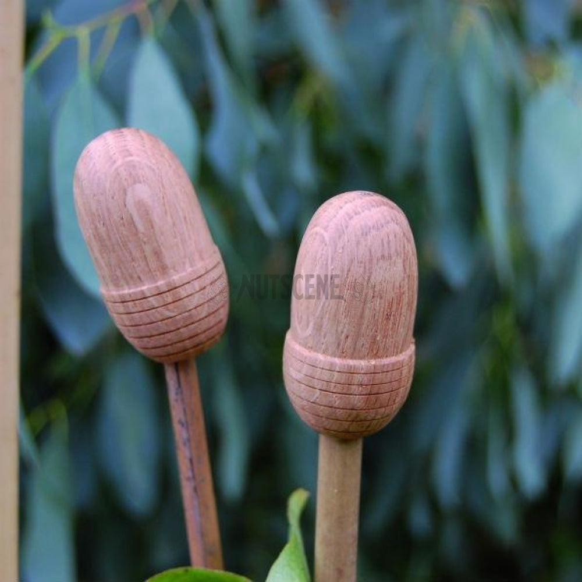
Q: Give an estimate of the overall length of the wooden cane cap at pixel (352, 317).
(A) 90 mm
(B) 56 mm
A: B
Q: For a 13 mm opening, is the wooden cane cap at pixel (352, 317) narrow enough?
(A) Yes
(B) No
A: B
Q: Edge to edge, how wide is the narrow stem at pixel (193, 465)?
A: 8 mm
